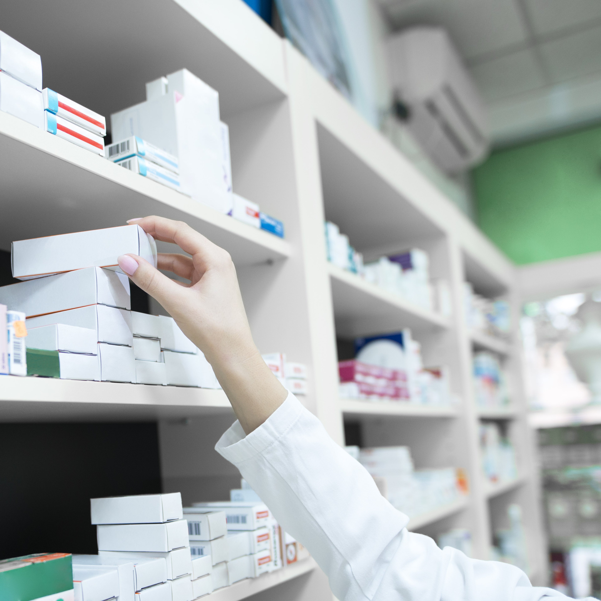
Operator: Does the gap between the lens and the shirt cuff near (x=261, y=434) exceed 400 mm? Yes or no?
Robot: yes
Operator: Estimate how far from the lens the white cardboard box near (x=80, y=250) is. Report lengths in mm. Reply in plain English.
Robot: The depth is 983 mm.
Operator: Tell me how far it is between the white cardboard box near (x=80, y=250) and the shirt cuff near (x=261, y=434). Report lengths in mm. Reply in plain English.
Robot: My estimate is 263 mm.
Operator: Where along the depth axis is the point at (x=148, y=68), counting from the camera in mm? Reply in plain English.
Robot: Maybe 1166 mm.
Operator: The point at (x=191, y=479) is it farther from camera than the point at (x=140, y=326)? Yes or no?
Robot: yes
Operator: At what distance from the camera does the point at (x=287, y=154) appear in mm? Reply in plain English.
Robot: 1238 mm or so.
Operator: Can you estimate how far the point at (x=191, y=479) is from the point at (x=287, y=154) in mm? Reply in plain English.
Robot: Around 435 mm.
